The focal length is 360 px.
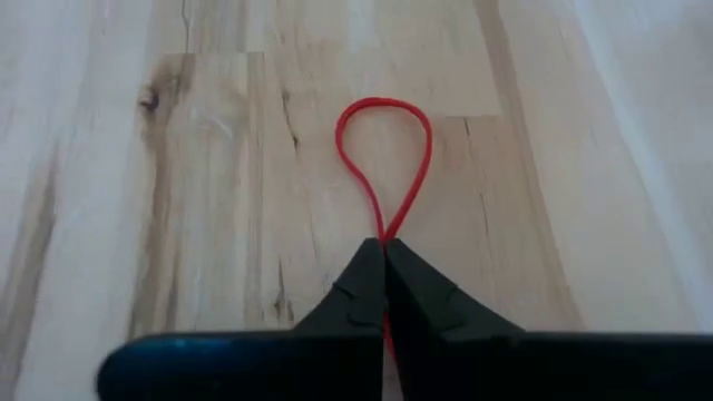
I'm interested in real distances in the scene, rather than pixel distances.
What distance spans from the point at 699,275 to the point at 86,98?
202 mm

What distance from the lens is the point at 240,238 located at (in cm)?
10.5

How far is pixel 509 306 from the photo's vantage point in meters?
0.104

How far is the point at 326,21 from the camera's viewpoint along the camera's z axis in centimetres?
13.3

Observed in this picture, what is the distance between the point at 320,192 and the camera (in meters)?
0.111

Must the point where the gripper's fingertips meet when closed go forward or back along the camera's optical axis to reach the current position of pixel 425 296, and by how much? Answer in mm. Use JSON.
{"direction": "back", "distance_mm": 38}

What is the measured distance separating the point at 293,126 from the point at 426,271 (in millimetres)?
65

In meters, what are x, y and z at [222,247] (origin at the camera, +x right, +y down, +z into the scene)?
(-0.038, 0.014, 0.104)

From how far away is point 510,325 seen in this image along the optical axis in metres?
0.061

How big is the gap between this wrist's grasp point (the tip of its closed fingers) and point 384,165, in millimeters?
30

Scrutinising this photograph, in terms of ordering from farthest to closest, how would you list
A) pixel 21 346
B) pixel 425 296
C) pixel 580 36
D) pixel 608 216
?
pixel 580 36 > pixel 608 216 > pixel 21 346 > pixel 425 296

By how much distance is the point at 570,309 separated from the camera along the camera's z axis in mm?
105

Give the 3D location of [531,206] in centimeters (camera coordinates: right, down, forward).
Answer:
(5.6, 0.3, 11.5)

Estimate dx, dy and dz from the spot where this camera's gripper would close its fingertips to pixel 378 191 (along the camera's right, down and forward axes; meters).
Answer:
(-0.004, -0.021, 0.003)

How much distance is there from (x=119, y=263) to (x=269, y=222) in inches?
1.67

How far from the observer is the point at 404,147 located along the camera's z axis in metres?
0.118

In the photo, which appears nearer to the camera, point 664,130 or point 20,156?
point 20,156

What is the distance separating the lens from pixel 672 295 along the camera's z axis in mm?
108

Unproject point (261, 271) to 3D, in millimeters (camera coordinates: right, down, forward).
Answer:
(-27, 21, 102)

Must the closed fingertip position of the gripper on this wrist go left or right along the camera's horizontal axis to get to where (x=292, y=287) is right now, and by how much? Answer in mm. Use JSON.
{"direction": "left", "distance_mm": 28}

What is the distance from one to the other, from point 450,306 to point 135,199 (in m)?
0.094

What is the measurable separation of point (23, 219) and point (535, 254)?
15.0 centimetres

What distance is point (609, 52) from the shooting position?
13.8 cm

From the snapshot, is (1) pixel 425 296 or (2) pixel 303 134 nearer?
(1) pixel 425 296

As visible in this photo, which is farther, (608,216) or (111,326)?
(608,216)

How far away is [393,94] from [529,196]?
0.185ft

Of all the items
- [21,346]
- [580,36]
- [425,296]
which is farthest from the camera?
[580,36]
